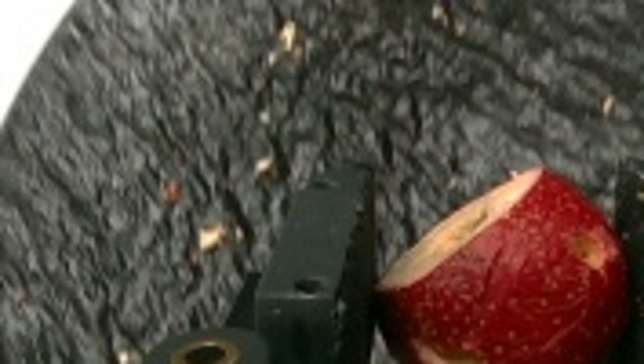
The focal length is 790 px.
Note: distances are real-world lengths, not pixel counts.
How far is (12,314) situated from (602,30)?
0.12m

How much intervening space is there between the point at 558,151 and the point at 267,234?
0.06 meters

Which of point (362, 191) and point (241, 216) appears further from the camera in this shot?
point (241, 216)

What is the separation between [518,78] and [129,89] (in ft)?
0.30

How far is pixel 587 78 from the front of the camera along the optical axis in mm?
135

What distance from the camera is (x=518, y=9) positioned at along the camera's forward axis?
0.495ft

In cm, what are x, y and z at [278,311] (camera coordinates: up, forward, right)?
(-1.2, 7.4, -0.4)

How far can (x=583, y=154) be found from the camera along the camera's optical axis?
0.13 meters

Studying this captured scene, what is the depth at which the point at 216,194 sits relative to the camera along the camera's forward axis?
0.542 ft

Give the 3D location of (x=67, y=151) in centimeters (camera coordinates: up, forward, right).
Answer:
(0.7, 18.3, -5.5)

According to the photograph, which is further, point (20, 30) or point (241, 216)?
point (20, 30)

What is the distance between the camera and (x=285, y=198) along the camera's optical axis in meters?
0.16

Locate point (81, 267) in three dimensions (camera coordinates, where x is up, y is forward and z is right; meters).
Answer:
(-0.017, 0.166, -0.047)

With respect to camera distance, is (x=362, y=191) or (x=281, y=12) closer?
(x=362, y=191)

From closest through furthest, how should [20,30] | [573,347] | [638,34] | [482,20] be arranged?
[573,347] → [638,34] → [482,20] → [20,30]

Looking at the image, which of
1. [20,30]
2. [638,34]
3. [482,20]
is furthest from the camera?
[20,30]

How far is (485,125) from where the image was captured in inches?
5.59

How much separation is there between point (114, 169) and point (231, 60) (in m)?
0.04

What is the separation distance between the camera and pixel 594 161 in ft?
0.41

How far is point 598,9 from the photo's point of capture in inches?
5.56

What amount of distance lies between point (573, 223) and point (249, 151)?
3.62 inches

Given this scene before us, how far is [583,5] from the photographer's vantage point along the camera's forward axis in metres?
0.14
